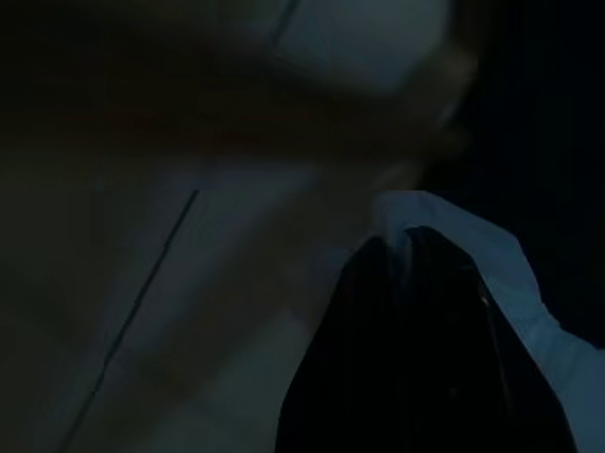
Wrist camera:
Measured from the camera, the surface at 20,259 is 0.799 metres away.
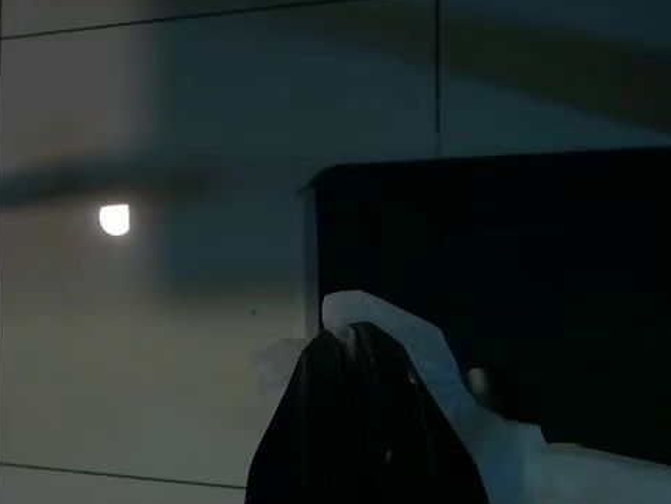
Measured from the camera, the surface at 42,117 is 0.766 metres away.
